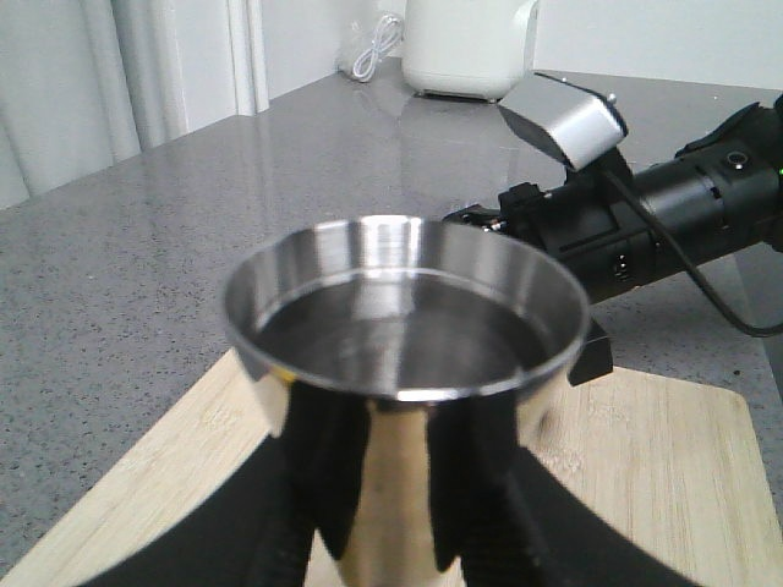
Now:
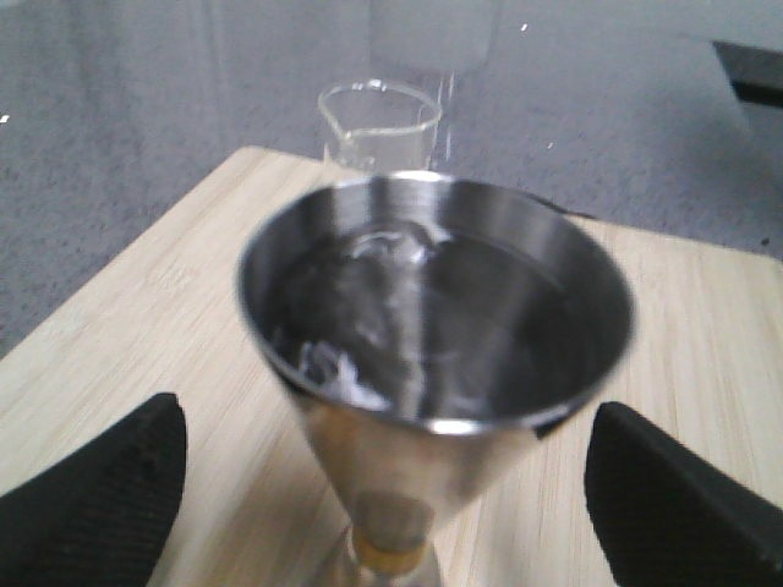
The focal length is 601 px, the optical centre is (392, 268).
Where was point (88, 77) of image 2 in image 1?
[159, 236]
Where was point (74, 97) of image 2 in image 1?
[147, 255]
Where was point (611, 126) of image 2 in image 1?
hidden
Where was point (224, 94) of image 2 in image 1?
hidden
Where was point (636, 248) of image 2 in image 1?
[610, 383]
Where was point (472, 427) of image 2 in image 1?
moved
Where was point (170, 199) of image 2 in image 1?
[221, 345]
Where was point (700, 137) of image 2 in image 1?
[686, 269]
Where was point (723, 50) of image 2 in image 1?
hidden
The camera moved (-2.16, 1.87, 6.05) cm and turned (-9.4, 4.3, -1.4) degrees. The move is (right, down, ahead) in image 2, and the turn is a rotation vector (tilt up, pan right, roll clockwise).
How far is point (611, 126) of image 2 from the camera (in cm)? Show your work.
Match in image 1: hidden, so can't triangulate
Estimated depth ≈ 43.7 cm
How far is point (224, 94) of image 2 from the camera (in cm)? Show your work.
Match in image 1: hidden, so can't triangulate
Estimated depth ≈ 42.4 cm
